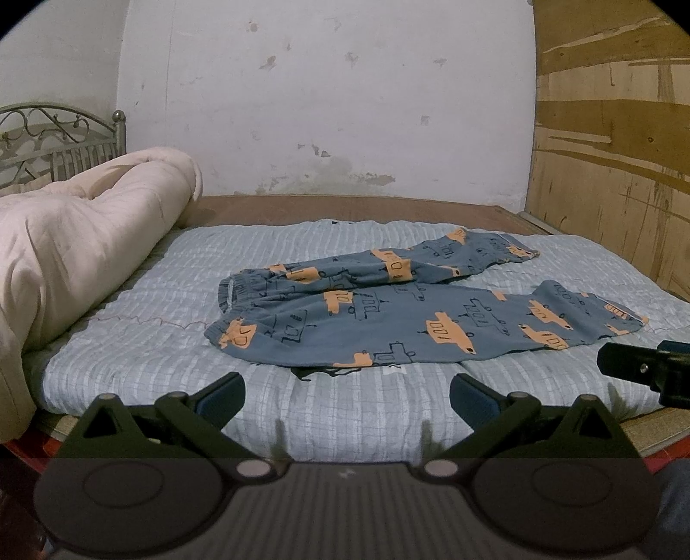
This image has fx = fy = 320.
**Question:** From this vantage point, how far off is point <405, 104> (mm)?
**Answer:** 1354 millimeters

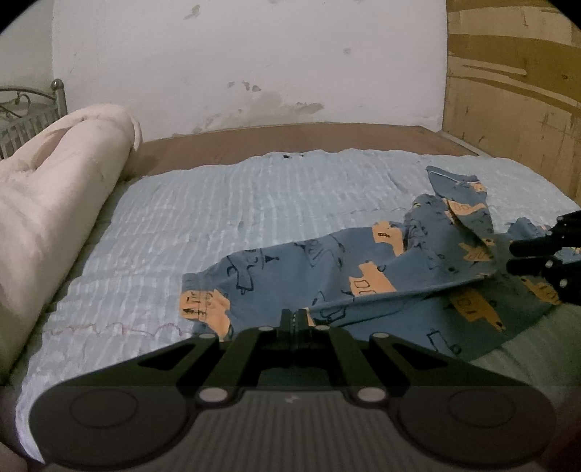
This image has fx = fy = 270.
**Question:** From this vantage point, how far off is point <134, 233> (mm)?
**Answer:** 402 millimeters

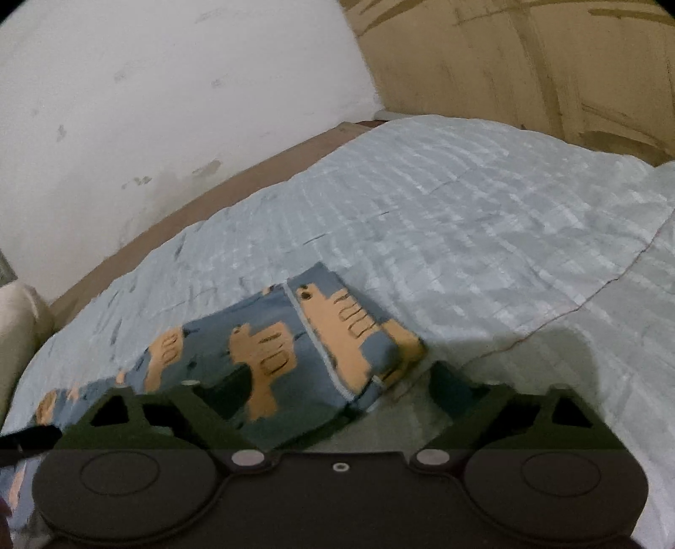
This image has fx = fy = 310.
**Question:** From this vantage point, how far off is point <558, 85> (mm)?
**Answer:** 344 millimeters

